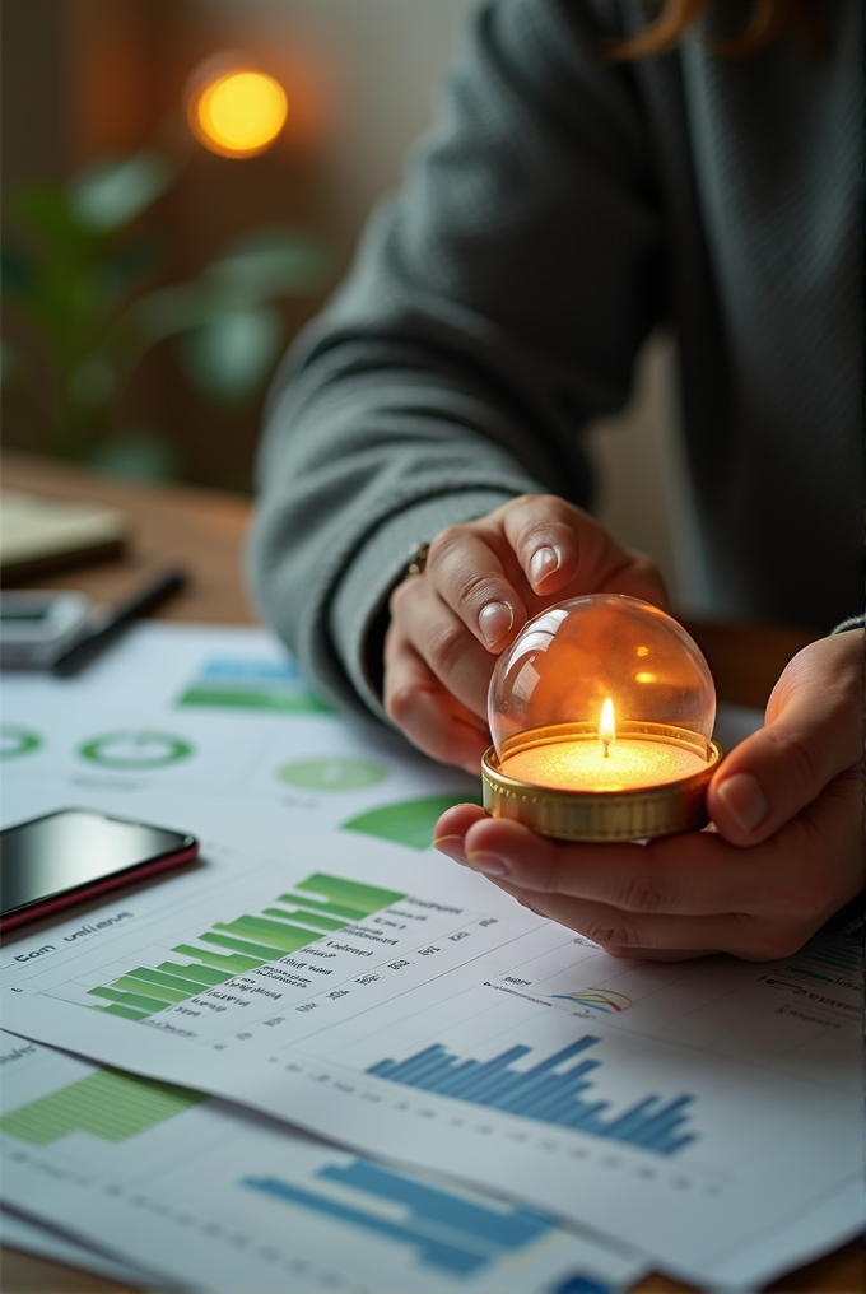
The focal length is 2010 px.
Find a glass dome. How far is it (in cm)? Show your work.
Position in the image: (600, 673)
Opposite edges: (490, 680), (708, 668)
Size in the image = sqrt((708 - 490)**2 + (680 - 668)**2) = 218 px
Real size ~ 7.3 cm
Depth = focal length * real size / size in the image = 2010 * 7.3 / 218 = 67.3 cm
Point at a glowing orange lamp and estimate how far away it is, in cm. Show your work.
Position in the image: (601, 724)
Opposite edges: (587, 837), (619, 594)
Size in the image = sqrt((619 - 587)**2 + (837 - 594)**2) = 245 px
Real size ~ 8.2 cm
Depth = focal length * real size / size in the image = 2010 * 8.2 / 245 = 67.3 cm
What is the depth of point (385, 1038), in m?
0.635
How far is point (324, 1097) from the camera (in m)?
0.605
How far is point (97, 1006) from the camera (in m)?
0.660
